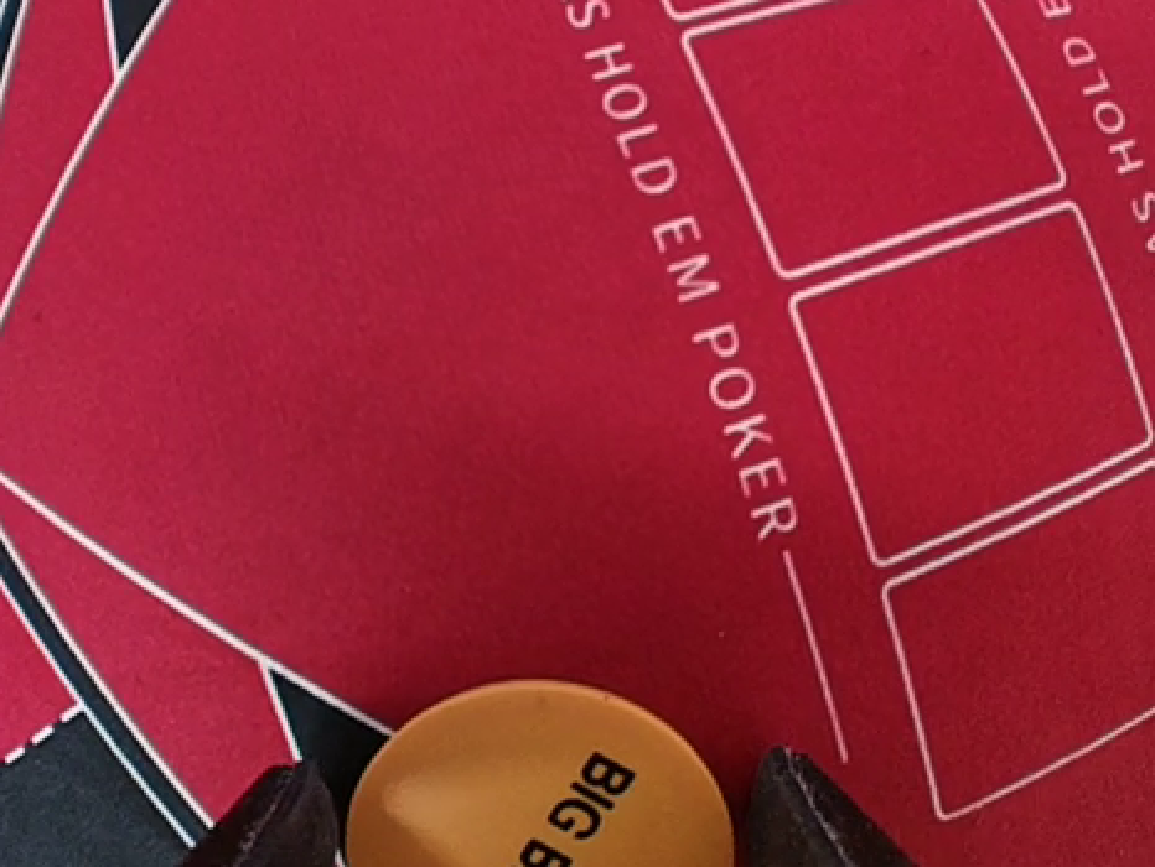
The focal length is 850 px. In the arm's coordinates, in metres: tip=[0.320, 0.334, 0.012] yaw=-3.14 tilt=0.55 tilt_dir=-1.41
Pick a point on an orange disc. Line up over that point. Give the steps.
Orange disc: at (539, 828)
Where the gripper would land: (536, 804)
Offset right in the image ~ 0.000 m
Offset up in the image ~ -0.002 m
Image right, in the arm's axes = (cos(yaw), sin(yaw)) = (cos(-3.14), sin(-3.14)) = (-1.000, -0.002)
Image up, in the arm's axes = (-sin(yaw), cos(yaw)) = (0.002, -1.000)
Move = offset right * image right + offset up * image up = 0.000 * (-1.000, -0.002) + (-0.002) * (0.002, -1.000) = (0.000, 0.002) m
Goal = tip + move = (0.320, 0.334) + (0.000, 0.002) = (0.320, 0.336) m
Length of the move = sqrt(0.000**2 + 0.002**2) = 0.002 m
Lined up to begin with (within 0.02 m)? 0.002 < 0.02, so yes
